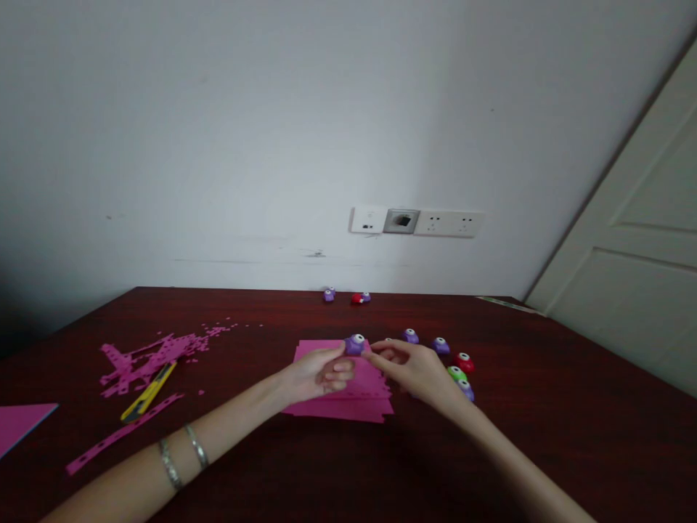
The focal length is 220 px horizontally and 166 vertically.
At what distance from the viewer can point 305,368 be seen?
1.027 ft

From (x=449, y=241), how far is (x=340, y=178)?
37.6cm

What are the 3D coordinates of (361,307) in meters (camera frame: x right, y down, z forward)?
(0.032, 0.171, 0.649)

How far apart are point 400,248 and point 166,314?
0.665m

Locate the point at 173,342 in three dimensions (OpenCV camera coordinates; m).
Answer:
(-0.369, 0.226, 0.422)

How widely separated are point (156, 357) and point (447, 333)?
2.033 feet

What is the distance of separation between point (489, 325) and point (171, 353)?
72.2cm

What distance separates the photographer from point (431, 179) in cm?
59.9

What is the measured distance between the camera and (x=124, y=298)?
1.847 ft

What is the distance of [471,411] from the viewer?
0.893 feet

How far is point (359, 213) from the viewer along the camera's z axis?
595mm

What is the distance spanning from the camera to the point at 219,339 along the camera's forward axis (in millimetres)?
457

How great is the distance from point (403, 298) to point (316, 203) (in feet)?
1.485

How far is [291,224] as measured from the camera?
602 mm

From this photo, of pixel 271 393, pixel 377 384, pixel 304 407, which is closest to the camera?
pixel 271 393

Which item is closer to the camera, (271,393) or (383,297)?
(271,393)

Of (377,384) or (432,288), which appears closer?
(377,384)

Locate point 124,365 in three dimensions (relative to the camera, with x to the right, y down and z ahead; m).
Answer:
(-0.412, 0.253, 0.354)

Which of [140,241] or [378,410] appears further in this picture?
[140,241]

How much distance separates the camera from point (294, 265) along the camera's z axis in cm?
65.9

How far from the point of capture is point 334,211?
592mm

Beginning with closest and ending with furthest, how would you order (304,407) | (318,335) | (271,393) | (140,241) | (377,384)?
(271,393)
(304,407)
(377,384)
(318,335)
(140,241)

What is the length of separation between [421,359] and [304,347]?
0.250m
